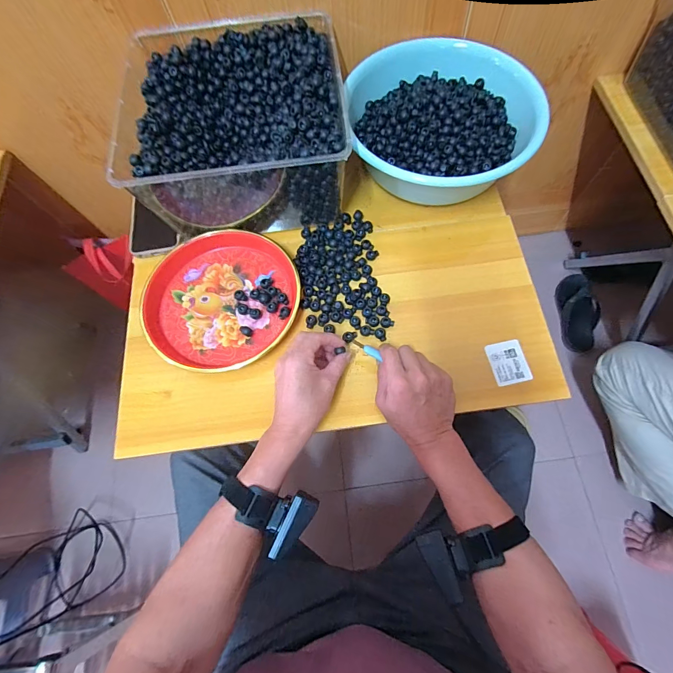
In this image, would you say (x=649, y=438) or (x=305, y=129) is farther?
(x=649, y=438)

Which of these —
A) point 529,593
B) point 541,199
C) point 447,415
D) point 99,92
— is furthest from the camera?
point 541,199

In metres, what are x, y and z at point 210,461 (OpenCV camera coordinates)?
(-0.203, 0.204, 0.568)

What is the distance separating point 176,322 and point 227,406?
14.5cm

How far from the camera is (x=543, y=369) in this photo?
439 mm

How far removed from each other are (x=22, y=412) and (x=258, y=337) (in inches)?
29.57

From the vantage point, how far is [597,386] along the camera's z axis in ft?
2.275

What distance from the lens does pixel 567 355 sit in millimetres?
889

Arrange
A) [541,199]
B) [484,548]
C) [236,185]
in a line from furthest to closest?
[541,199], [236,185], [484,548]

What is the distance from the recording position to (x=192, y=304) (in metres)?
0.519

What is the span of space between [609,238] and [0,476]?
5.234 ft

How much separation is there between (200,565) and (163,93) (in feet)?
1.941

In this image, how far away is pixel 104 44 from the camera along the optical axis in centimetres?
51.8

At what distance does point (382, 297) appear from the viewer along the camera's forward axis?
1.627 ft

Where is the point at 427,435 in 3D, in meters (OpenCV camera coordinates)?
(0.107, 0.116, 0.393)

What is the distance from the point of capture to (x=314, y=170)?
440mm

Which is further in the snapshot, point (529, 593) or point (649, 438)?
point (649, 438)

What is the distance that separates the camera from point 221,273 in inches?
20.93

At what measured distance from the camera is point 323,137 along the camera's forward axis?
0.444m

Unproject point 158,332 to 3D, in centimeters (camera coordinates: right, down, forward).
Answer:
(-24.7, -0.5, 49.9)

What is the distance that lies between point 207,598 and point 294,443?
6.00 inches

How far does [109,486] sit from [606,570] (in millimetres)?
1169

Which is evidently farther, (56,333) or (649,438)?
(56,333)
